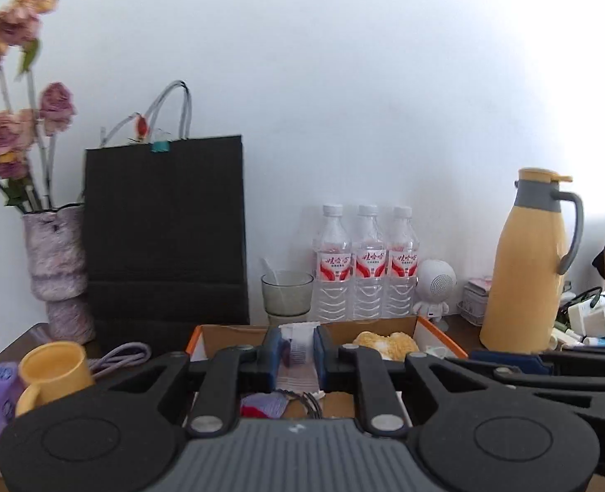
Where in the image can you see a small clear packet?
(300, 355)

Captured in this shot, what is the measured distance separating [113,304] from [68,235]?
13.7 centimetres

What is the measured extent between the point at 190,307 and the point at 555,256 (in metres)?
0.563

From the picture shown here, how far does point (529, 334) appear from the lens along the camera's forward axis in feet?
1.279

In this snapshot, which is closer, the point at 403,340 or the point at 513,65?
the point at 403,340

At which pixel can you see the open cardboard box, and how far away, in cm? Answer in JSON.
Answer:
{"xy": [432, 328], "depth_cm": 40.1}

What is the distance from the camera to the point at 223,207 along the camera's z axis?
39.7 cm

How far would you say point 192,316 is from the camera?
1.384ft

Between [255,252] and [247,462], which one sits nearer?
[247,462]

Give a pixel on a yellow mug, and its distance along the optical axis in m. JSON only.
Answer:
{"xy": [54, 367], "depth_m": 0.281}

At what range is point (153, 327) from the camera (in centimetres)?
41.7

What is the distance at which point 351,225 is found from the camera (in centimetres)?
52.0

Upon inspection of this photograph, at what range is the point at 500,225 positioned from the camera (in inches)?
23.36

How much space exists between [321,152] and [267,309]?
27.8 centimetres

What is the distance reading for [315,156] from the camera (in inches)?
20.23

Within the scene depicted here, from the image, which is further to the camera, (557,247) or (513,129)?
(513,129)

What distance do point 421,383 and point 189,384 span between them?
6.9cm

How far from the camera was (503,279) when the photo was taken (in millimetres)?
430

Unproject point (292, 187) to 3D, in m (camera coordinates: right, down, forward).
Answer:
(-0.016, -0.099, 0.520)

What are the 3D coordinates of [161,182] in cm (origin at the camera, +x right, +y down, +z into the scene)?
(-19.3, -8.9, 38.9)
